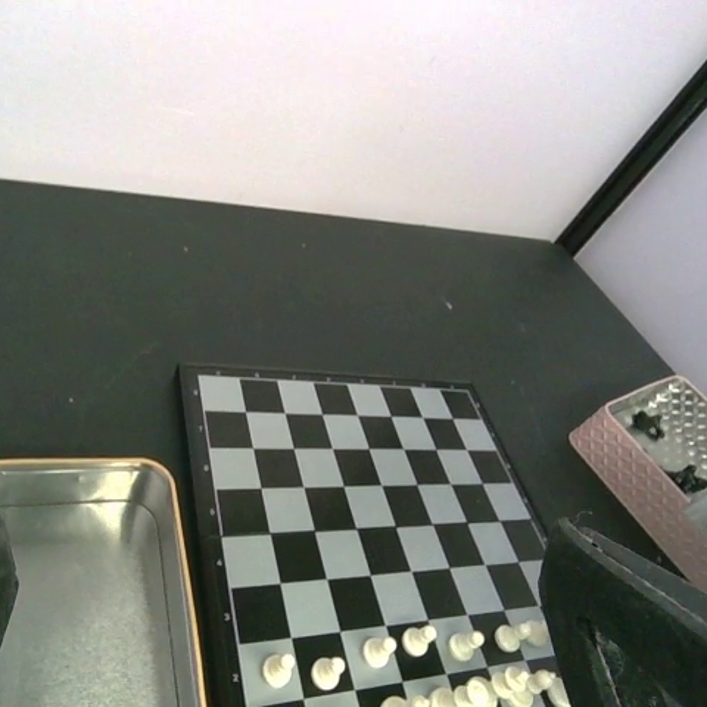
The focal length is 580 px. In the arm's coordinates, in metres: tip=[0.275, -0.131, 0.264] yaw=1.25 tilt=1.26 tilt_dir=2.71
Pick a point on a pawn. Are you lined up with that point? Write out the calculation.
Pawn: at (416, 639)
Going straight down, the gripper lands: below the picture
Gap right in the picture ≈ 0.168 m
Gap up in the picture ≈ 0.084 m
Picture right, in the arm's axes = (cos(yaw), sin(yaw)) = (cos(1.25), sin(1.25)) = (0.315, 0.949)
Picture up, in the arm's axes = (-sin(yaw), cos(yaw)) = (-0.949, 0.315)
Move = gap right · picture right + gap up · picture up = 0.168 · (0.315, 0.949) + 0.084 · (-0.949, 0.315) = (-0.027, 0.186) m
Goal = tip + move = (0.275, -0.131) + (-0.027, 0.186) = (0.248, 0.055) m
Distance to move = √((-0.027)² + 0.186²) = 0.188 m
Lined up (within 0.02 m)? 0.188 ≥ 0.02, so no
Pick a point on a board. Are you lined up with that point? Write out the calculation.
Board: at (364, 511)
Going straight down, the gripper lands: below the picture
Gap right in the picture ≈ 0.145 m
Gap up in the picture ≈ 0.168 m
Picture right, in the arm's axes = (cos(yaw), sin(yaw)) = (cos(1.25), sin(1.25)) = (0.315, 0.949)
Picture up, in the arm's axes = (-sin(yaw), cos(yaw)) = (-0.949, 0.315)
Move = gap right · picture right + gap up · picture up = 0.145 · (0.315, 0.949) + 0.168 · (-0.949, 0.315) = (-0.114, 0.191) m
Goal = tip + move = (0.275, -0.131) + (-0.114, 0.191) = (0.161, 0.060) m
Distance to move = √((-0.114)² + 0.191²) = 0.222 m
Lined up (within 0.02 m)? 0.222 ≥ 0.02, so no
